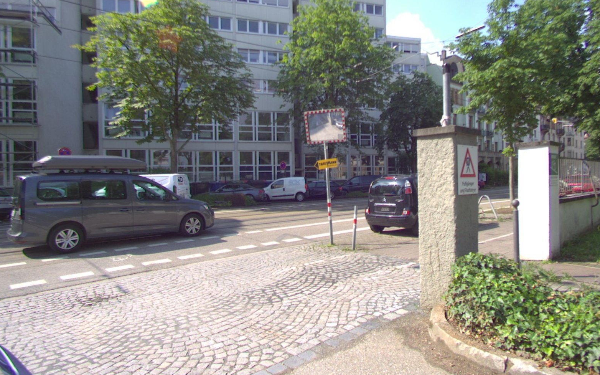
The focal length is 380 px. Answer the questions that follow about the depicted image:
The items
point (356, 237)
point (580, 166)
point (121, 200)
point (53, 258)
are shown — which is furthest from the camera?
point (356, 237)

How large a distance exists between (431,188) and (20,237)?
29.1 feet

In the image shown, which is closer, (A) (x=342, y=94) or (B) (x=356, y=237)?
(B) (x=356, y=237)

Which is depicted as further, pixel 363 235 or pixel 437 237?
pixel 363 235

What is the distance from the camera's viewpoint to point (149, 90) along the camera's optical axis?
22.1 meters

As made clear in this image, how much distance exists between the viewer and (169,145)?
32.5 meters

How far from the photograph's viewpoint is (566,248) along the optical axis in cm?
570

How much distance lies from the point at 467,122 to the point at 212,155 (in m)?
39.9

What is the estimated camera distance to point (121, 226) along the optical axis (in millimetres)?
8790

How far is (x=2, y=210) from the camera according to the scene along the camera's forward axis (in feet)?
24.5

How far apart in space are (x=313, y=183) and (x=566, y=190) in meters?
20.6

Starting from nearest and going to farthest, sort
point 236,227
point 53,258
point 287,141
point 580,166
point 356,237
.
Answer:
point 580,166 → point 53,258 → point 356,237 → point 236,227 → point 287,141

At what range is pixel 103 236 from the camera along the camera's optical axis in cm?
854

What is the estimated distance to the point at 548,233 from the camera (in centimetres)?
371

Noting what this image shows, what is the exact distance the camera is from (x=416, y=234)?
32.3ft

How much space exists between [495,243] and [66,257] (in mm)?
8816

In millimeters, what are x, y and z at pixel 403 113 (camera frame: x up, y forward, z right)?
(6877, 36130, 9973)

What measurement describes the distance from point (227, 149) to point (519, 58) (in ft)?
115

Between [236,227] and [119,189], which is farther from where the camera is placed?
[236,227]

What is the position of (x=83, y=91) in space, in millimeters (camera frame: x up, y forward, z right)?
(7536, 31287, -17389)

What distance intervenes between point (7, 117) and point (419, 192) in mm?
25172

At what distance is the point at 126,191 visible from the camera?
10385 millimetres

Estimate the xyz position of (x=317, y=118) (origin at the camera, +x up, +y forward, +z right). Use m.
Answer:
(6.04, 34.25, 1.56)
